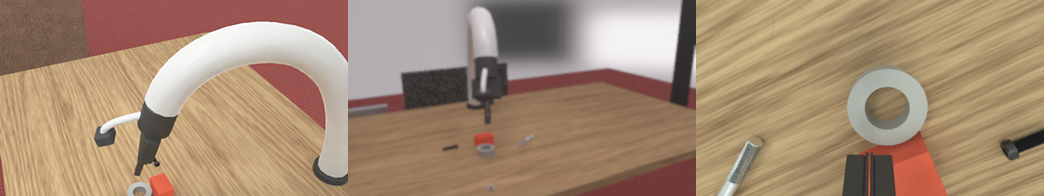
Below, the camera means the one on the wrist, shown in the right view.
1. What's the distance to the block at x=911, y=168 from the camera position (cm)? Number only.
17.0
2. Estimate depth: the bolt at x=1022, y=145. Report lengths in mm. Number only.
194
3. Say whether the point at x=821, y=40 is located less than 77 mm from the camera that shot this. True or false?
False
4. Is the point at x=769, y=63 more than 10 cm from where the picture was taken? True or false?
True
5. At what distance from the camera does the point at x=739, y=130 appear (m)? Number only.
0.208
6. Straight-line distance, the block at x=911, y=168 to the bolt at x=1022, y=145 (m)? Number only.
0.092
